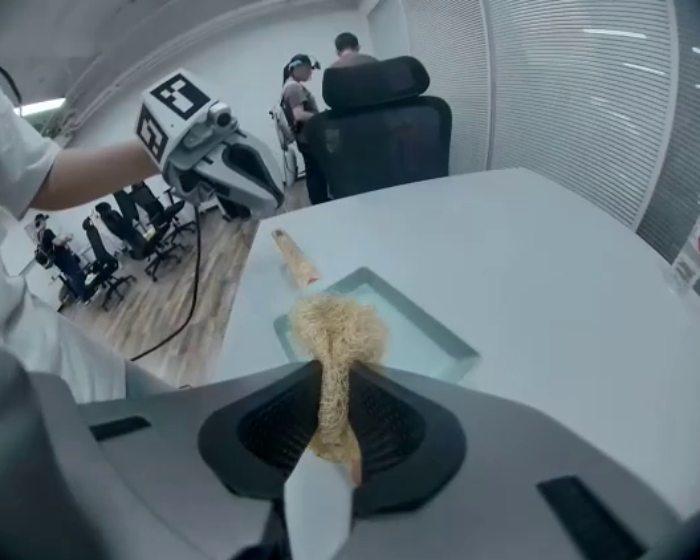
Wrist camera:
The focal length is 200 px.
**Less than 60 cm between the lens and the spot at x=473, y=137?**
No

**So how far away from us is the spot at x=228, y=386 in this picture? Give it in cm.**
It's 6.5 cm away.

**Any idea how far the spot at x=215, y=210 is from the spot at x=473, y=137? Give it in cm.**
They're about 377.0 cm apart.

